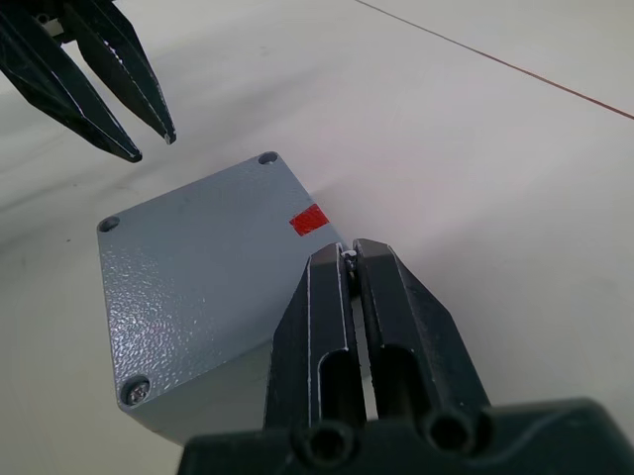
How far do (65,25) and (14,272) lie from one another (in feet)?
0.420

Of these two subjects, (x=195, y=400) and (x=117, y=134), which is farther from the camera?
(x=117, y=134)

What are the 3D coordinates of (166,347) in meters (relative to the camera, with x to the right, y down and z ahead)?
(-0.037, 0.028, 0.094)

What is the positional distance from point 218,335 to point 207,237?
35mm

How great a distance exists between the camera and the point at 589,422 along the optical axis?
48 mm

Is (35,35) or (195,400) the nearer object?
(195,400)

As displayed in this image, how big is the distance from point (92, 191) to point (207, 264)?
16.9 cm

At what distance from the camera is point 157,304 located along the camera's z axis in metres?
0.104

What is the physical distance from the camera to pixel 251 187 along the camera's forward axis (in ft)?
0.443

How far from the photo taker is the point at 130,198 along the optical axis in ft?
0.756

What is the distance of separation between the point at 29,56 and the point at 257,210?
0.282 ft

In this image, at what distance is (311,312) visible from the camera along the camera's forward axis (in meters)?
0.075

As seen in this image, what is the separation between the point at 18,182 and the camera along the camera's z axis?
246 mm

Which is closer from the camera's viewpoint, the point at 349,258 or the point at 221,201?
the point at 349,258

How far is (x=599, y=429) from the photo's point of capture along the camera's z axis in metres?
0.047

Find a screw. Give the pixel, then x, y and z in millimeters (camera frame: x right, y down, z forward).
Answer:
(350, 254), at (9, 5, 105)

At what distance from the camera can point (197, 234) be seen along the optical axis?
0.120 metres

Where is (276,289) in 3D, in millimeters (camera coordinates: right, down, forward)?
(-11, 15, 105)
